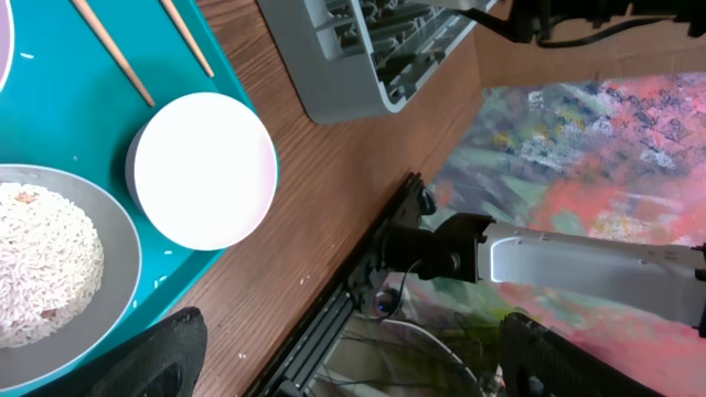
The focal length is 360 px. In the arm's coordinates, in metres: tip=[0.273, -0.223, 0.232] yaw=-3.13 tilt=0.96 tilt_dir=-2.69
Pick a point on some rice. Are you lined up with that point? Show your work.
Rice: at (50, 243)
Going straight down, the gripper lands at: (80, 227)
Error right in the picture ~ -0.015 m
Error up in the picture ~ -0.008 m
Picture right, in the arm's axes = (cos(yaw), sin(yaw)) = (cos(-3.13), sin(-3.13)) = (-1.000, -0.012)
Picture up, in the arm's axes = (-sin(yaw), cos(yaw)) = (0.012, -1.000)
Move = error right * picture right + error up * picture up = -0.015 * (-1.000, -0.012) + (-0.008) * (0.012, -1.000) = (0.015, 0.008) m
New position = tip + move = (0.273, -0.223) + (0.015, 0.008) = (0.288, -0.215) m
Distance to move = sqrt(0.015**2 + 0.008**2) = 0.017 m
Lined up (within 0.02 m)? 0.017 < 0.02, so yes
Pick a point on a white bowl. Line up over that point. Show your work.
White bowl: at (202, 156)
Going straight down, the gripper lands at: (80, 227)
Error right in the picture ~ 0.090 m
Error up in the picture ~ 0.049 m
Picture right, in the arm's axes = (cos(yaw), sin(yaw)) = (cos(-3.13), sin(-3.13)) = (-1.000, -0.012)
Picture up, in the arm's axes = (-sin(yaw), cos(yaw)) = (0.012, -1.000)
Move = error right * picture right + error up * picture up = 0.090 * (-1.000, -0.012) + 0.049 * (0.012, -1.000) = (-0.089, -0.050) m
New position = tip + move = (0.273, -0.223) + (-0.089, -0.050) = (0.184, -0.273) m
Distance to move = sqrt((-0.089)**2 + (-0.050)**2) = 0.102 m
Already lined up (within 0.02 m)? 0.102 >= 0.02, so no
